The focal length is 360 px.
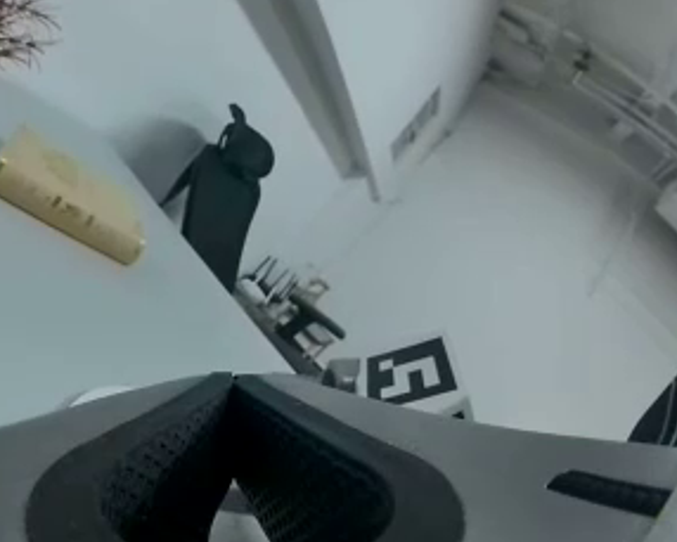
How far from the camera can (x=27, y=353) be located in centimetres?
20.3

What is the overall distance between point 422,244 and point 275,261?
119.8 centimetres

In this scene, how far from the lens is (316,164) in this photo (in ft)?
6.353

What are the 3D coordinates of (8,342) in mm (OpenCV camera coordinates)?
(-234, 66, 193)

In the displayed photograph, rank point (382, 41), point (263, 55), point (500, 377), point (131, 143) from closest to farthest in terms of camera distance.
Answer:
point (131, 143)
point (263, 55)
point (382, 41)
point (500, 377)

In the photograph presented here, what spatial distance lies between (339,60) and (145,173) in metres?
0.807

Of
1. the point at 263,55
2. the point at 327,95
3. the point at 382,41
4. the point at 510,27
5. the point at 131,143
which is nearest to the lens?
the point at 131,143

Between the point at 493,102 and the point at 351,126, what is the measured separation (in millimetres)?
1827

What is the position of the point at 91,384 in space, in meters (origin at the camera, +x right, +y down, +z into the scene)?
(-0.191, 0.102, 0.244)

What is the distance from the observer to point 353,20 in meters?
1.071

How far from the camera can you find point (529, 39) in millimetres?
2249

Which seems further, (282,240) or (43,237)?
(282,240)

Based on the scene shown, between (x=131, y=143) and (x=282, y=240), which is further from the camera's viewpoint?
(x=282, y=240)

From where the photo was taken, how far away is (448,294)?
2.871 m

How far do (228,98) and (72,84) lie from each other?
55.4 cm

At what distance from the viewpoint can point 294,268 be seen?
2.703 meters

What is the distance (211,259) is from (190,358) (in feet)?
2.330

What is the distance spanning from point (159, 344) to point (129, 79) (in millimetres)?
778

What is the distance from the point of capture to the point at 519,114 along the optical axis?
111.87 inches

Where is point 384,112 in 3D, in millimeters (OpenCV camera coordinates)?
(270, -805, 1792)

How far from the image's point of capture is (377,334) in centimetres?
294.5

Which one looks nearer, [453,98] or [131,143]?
[131,143]

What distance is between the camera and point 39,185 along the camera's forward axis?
29.6cm
